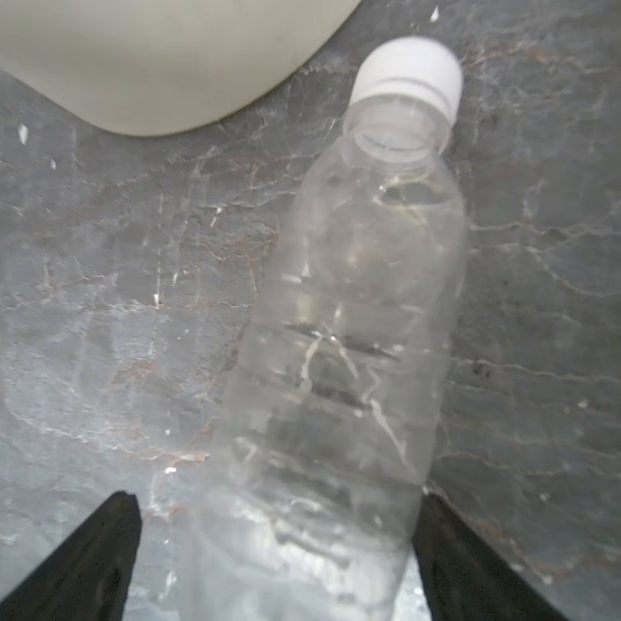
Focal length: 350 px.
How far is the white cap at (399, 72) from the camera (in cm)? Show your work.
Actual size ~ 2.9 cm
Endpoints: (361, 66), (462, 84)
Apparent size = sqrt((462 - 361)**2 + (84 - 66)**2) = 103 px
Distance = focal length * actual size / apparent size = 350 * 2.9 / 103 = 9.9 cm
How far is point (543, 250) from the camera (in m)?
0.107
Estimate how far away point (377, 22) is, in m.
0.131
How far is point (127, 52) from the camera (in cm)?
11.2
